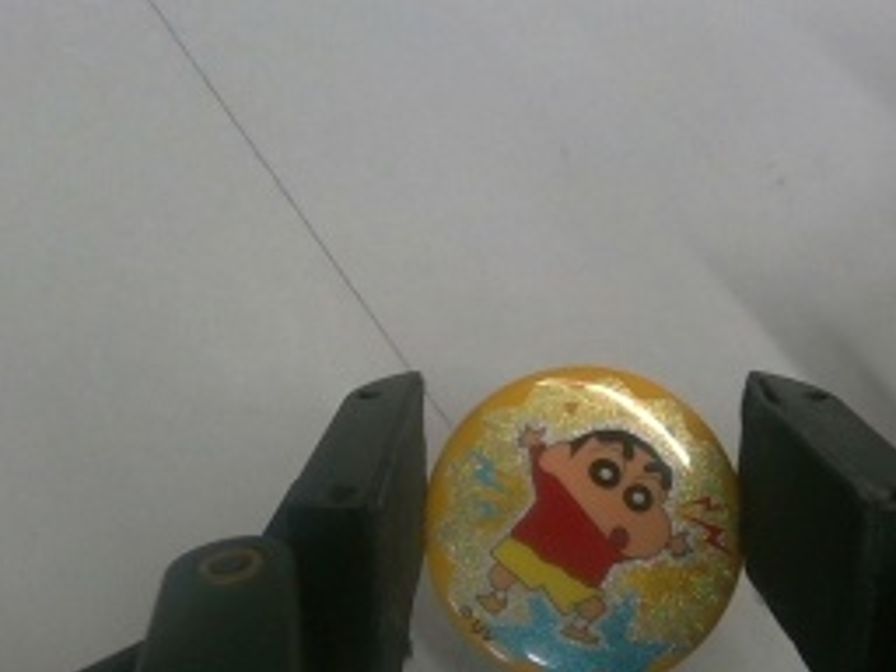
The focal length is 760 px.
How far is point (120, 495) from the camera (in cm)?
13.5
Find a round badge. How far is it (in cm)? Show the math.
Pixel: (582, 540)
Edge pixels: (428, 528), (733, 528)
Size in the image = 733 − 428 = 305 px
Physical size ≈ 3.4 cm
Distance = focal length × physical size ÷ size in the image = 760 × 3.4 ÷ 305 = 8.5 cm
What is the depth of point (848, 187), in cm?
15.9
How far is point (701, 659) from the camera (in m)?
0.129
